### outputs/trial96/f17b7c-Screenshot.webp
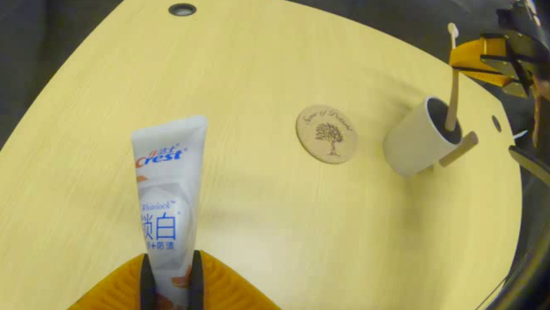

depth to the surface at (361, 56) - 55.0 centimeters
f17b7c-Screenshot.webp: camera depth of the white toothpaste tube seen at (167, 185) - 11.0 centimeters
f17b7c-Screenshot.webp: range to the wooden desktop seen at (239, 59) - 44.1 centimeters
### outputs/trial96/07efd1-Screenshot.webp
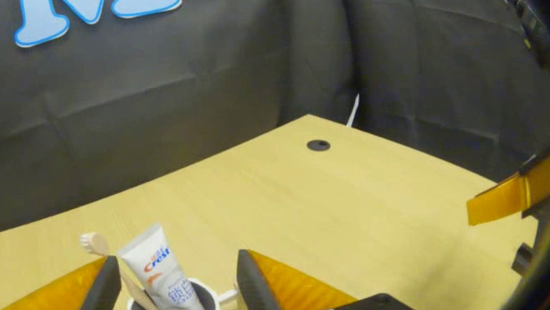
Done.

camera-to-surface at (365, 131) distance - 99.6 centimeters
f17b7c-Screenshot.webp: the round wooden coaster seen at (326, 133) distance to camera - 41.6 centimeters
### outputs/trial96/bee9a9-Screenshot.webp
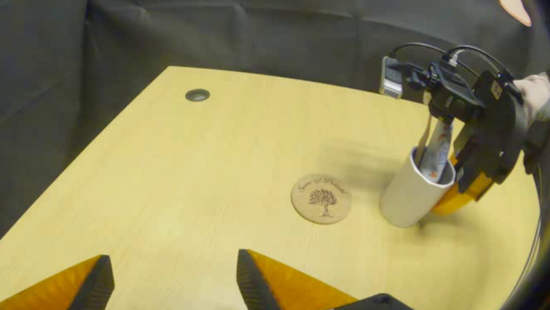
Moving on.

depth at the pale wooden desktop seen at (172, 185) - 42.1 centimeters
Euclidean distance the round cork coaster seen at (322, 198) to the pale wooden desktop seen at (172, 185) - 25.8 centimeters
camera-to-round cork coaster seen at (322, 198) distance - 44.8 centimeters
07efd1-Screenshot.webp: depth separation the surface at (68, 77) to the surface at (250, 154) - 25.2 centimeters
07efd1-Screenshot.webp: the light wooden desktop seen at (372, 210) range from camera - 46.4 centimeters
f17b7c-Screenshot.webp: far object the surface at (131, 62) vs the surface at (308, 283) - the surface at (131, 62)
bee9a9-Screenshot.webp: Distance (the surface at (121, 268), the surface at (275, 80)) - 65.7 centimeters
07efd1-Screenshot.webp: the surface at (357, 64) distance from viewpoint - 92.5 centimeters
